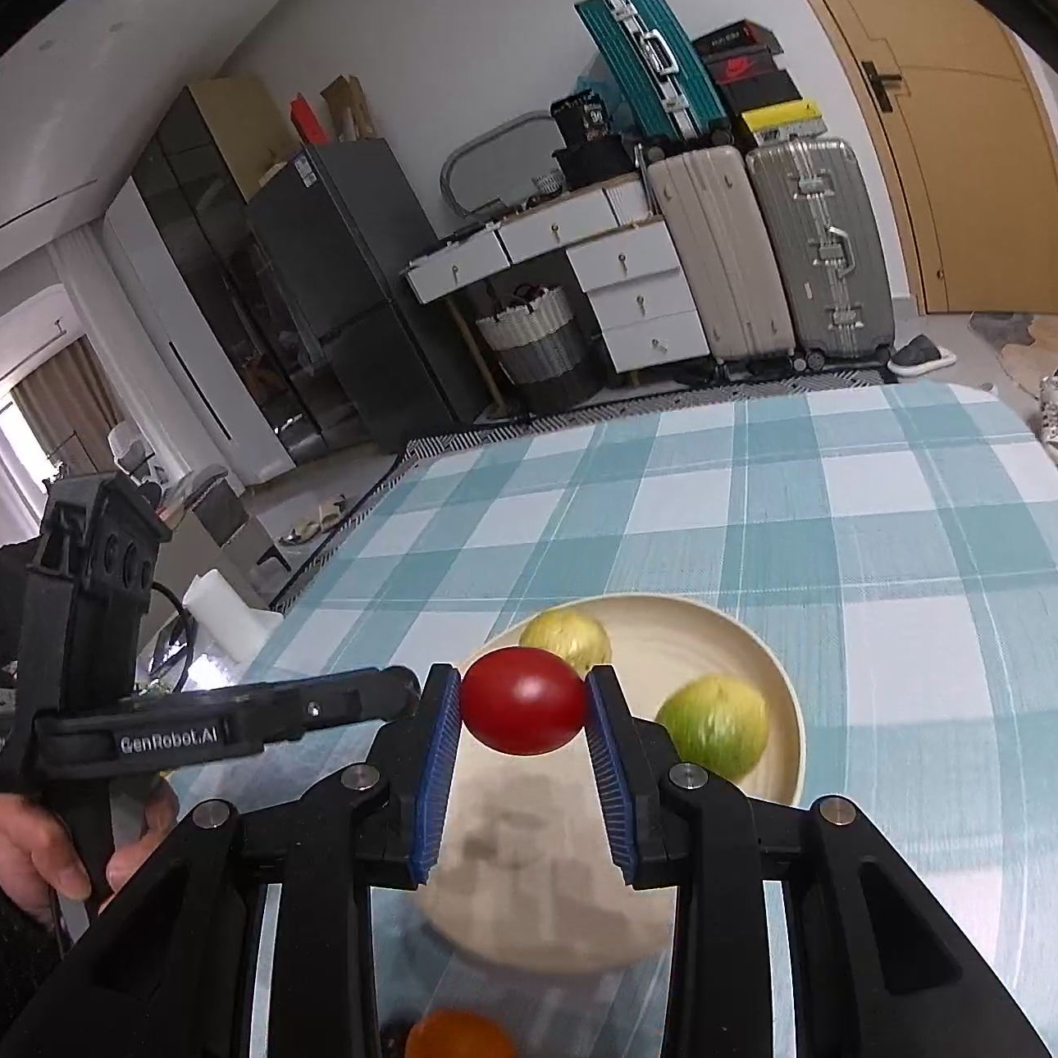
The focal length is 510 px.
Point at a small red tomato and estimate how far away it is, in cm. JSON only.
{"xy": [522, 700], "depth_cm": 11.1}
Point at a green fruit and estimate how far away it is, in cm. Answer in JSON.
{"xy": [718, 722], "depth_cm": 17.0}
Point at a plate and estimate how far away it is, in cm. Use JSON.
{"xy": [526, 889], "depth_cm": 18.9}
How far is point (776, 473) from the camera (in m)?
0.341
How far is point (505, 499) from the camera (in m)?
0.482
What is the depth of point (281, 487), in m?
2.960
